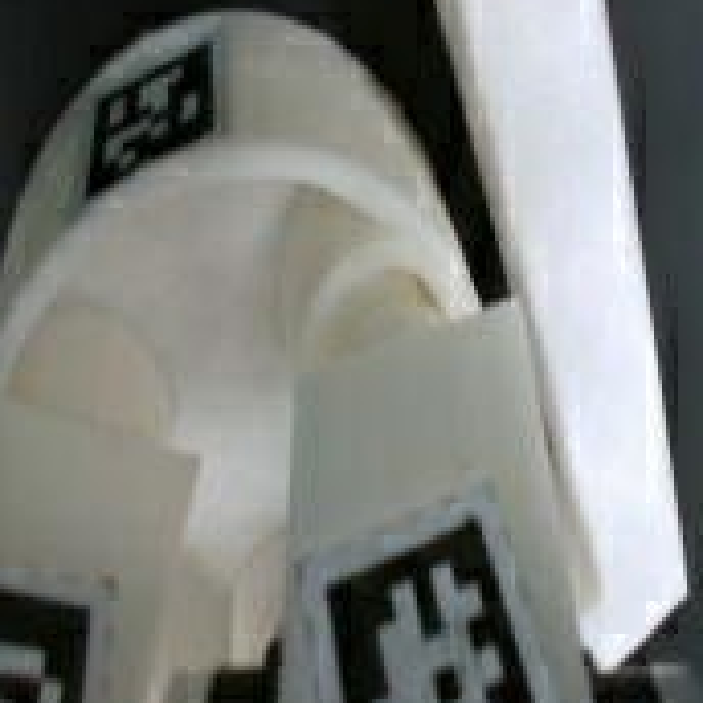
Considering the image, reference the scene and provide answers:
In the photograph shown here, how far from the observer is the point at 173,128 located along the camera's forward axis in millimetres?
103

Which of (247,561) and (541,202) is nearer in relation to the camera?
(541,202)

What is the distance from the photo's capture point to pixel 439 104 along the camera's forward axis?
0.446 ft

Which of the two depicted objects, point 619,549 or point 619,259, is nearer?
point 619,259

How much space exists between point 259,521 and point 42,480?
2.44 inches

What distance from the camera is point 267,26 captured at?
11.6cm

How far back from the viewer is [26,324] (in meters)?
0.102

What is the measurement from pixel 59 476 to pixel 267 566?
0.064m

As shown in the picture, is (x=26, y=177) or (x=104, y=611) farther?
(x=26, y=177)

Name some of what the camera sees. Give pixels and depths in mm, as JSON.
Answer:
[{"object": "seat", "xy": [173, 304], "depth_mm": 128}]

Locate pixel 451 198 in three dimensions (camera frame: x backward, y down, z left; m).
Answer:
(-0.144, -0.019, -0.023)

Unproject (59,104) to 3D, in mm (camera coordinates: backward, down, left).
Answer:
(-123, -26, 54)

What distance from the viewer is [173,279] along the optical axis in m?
0.126

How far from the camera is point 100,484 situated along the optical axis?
98mm

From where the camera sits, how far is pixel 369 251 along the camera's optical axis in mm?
106

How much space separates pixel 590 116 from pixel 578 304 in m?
0.023

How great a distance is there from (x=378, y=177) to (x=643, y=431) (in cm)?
7.3

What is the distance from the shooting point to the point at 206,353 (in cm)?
13.4
